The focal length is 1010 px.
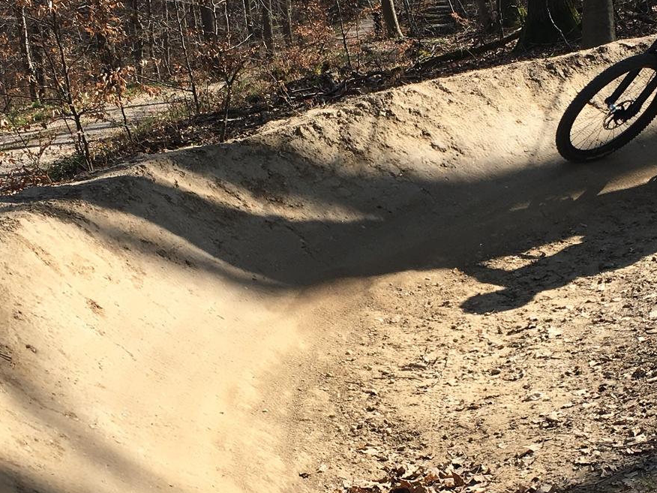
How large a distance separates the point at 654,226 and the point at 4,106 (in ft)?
51.4

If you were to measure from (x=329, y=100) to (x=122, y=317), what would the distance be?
7031mm

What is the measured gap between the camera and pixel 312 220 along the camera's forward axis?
9.40 metres

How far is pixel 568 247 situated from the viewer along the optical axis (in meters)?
8.72

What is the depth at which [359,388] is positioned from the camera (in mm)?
7181

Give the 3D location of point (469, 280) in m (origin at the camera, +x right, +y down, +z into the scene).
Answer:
(1.22, 0.29, 8.59)

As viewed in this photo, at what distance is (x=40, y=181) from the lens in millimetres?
11573

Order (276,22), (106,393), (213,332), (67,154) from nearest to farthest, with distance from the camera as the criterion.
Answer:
(106,393), (213,332), (67,154), (276,22)

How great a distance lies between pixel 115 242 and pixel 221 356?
1.40 m

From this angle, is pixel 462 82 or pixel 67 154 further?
pixel 67 154

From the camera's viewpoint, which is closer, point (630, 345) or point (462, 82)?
point (630, 345)

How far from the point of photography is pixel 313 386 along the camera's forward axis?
7203 mm

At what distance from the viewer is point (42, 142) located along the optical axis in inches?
482

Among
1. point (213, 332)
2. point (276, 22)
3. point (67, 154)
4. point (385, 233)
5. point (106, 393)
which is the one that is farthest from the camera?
point (276, 22)

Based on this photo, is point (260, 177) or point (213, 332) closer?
point (213, 332)

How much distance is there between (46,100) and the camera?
1634cm

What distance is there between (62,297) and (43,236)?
68 cm

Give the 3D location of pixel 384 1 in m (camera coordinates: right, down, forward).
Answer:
(1.35, -5.77, 23.96)

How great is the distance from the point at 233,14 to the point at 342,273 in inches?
849

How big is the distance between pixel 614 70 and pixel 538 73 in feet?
7.32

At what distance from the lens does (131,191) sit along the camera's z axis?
8.63m

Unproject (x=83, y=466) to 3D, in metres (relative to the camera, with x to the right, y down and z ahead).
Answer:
(-1.29, 1.17, 5.52)

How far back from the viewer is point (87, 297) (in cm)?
736
